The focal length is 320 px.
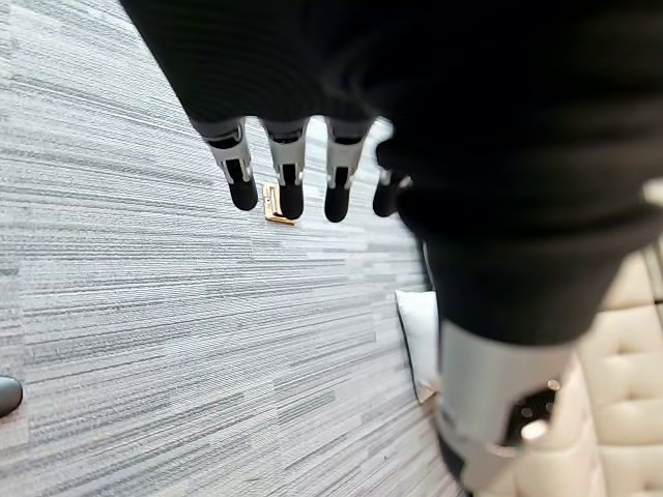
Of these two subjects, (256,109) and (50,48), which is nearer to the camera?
(256,109)

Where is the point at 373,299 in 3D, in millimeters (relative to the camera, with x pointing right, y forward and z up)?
(128, 1167, -117)

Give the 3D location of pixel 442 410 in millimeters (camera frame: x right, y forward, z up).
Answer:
(21, 65, -29)

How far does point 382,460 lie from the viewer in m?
1.049

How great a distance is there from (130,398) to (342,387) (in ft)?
1.844

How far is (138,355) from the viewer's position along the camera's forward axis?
1.990ft

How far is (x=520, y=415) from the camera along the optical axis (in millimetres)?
54

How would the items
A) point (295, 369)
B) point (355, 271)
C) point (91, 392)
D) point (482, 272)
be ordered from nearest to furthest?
1. point (482, 272)
2. point (91, 392)
3. point (295, 369)
4. point (355, 271)

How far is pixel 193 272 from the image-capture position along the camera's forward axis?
708mm

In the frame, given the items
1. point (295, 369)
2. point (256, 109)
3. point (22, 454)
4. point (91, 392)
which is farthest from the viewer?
point (295, 369)

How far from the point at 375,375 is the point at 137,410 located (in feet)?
2.336

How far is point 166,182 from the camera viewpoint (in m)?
0.698

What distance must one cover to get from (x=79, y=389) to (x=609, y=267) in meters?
0.701

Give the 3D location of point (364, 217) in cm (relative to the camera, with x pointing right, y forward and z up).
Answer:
(9.8, 121.1, 18.5)

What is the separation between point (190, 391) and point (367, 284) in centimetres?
66.7

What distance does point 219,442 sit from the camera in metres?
0.688

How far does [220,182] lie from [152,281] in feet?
0.939

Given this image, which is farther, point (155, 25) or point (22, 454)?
point (22, 454)

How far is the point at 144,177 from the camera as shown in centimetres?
66.6

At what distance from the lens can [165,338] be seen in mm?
647

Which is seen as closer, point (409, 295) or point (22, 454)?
point (22, 454)

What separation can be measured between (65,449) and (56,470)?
0.096ft

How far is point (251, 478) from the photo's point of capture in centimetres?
72.5
